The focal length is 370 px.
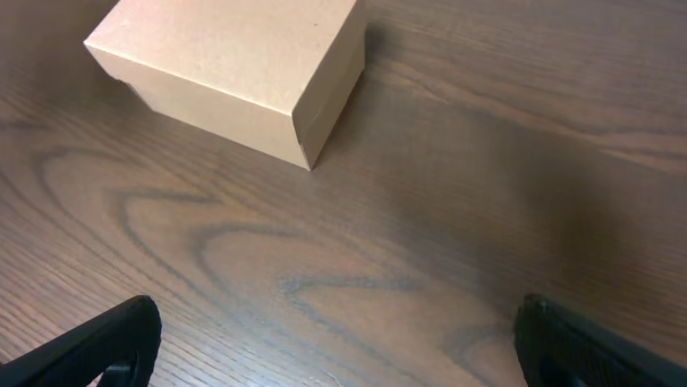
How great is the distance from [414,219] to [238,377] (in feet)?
0.63

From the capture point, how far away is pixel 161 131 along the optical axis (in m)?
0.38

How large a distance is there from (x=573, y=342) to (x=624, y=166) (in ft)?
1.10

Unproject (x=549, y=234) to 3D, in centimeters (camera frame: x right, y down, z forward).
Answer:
(17.4, 3.4, 31.4)

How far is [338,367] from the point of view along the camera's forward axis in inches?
11.29

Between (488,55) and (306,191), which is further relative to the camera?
(488,55)

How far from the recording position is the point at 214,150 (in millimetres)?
364

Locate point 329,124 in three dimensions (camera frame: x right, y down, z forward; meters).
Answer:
(-0.013, -0.065, 0.343)

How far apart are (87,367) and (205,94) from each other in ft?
0.81

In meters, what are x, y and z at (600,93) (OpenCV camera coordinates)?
(0.250, -0.097, 0.361)

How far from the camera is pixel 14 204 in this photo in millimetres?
355

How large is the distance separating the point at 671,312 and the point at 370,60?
338mm

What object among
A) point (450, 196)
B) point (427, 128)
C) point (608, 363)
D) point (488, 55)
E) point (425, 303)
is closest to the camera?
point (608, 363)

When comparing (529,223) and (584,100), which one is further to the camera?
(584,100)

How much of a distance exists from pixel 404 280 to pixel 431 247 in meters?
0.04

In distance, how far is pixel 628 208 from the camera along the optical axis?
318 millimetres

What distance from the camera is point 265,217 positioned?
335 millimetres

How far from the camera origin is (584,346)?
71 mm

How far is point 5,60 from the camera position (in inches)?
16.78

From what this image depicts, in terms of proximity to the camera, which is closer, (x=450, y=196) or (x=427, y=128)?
(x=450, y=196)

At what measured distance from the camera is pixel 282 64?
267 mm

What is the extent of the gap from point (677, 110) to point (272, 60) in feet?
1.23

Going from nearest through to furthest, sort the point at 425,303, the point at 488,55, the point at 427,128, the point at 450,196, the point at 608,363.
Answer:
the point at 608,363 → the point at 425,303 → the point at 450,196 → the point at 427,128 → the point at 488,55
